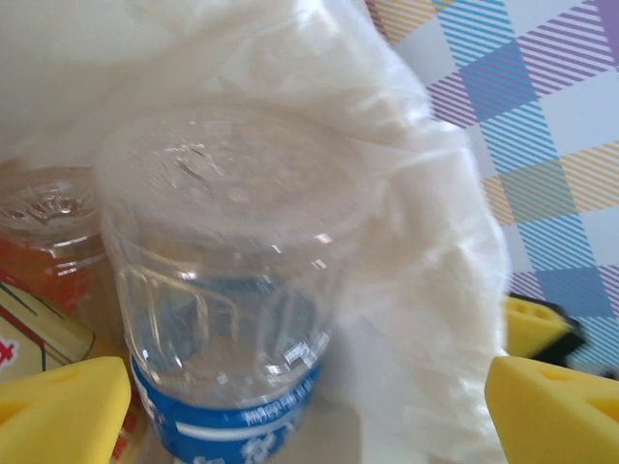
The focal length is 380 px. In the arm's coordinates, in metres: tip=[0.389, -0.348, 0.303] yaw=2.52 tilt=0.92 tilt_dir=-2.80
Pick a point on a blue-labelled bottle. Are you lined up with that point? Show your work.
Blue-labelled bottle: at (218, 355)
Going straight down, the gripper lands at: (264, 370)
Error right in the image ≈ -0.013 m
Error up in the image ≈ 0.005 m
Image right, in the arm's axes = (cos(yaw), sin(yaw)) = (cos(2.52), sin(2.52)) = (-0.813, 0.582)
Image up, in the arm's axes = (-sin(yaw), cos(yaw)) = (-0.582, -0.813)
Move = error right × image right + error up × image up = -0.013 × (-0.813, 0.582) + 0.005 × (-0.582, -0.813) = (0.008, -0.012) m
New position = tip + move = (0.389, -0.348) + (0.008, -0.012) = (0.397, -0.360) m
Distance to move = √(0.008² + (-0.012)²) = 0.014 m
Lined up (within 0.02 m)? 0.014 < 0.02, so yes
